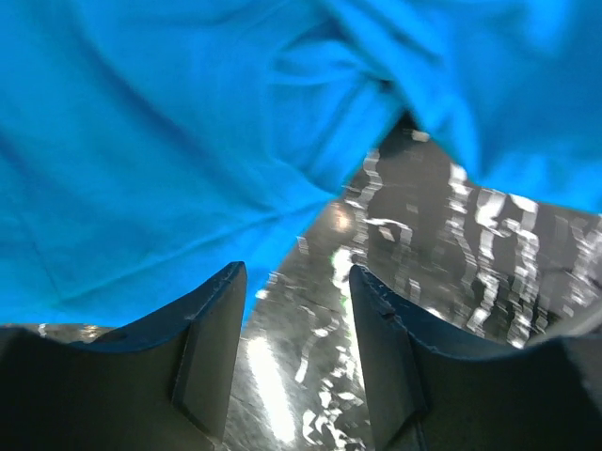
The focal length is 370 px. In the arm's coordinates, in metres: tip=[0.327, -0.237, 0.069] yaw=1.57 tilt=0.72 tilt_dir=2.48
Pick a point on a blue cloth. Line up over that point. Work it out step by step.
Blue cloth: pixel (170, 141)
Spot straight below the gripper: (253, 239)
Error right in the image ≈ -0.039 m
Error up in the image ≈ 0.052 m
Image right, in the arm's axes = (cos(yaw), sin(yaw)) = (cos(1.57), sin(1.57)) = (0.001, 1.000)
Image up, in the arm's axes = (-sin(yaw), cos(yaw)) = (-1.000, 0.001)
Move = error right × image right + error up × image up = -0.039 × (0.001, 1.000) + 0.052 × (-1.000, 0.001) = (-0.052, -0.039) m
Goal = tip + move = (0.327, -0.237) + (-0.052, -0.039) = (0.275, -0.276) m
Distance to move = √((-0.052)² + (-0.039)²) = 0.065 m
Lined up to begin with (within 0.02 m)? 0.065 ≥ 0.02, so no
